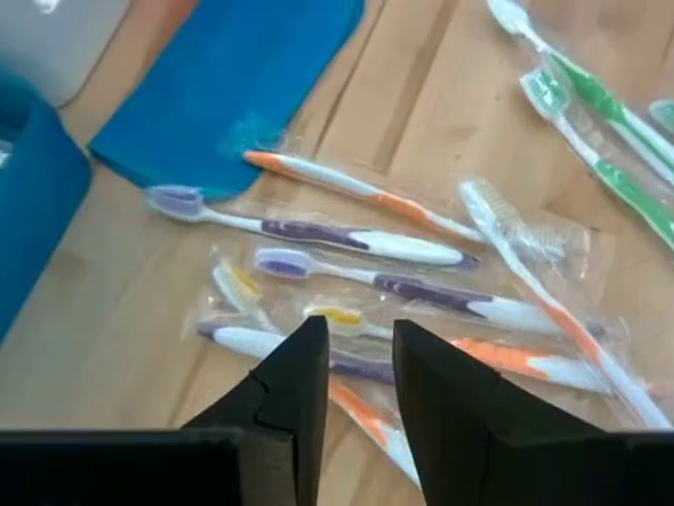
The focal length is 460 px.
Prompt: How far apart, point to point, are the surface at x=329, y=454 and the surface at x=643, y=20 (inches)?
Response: 12.8 inches

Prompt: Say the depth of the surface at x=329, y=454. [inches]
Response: 8.8 inches

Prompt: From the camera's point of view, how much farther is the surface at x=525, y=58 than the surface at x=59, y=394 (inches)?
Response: 2.2 inches

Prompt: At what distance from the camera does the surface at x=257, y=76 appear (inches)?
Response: 11.1 inches

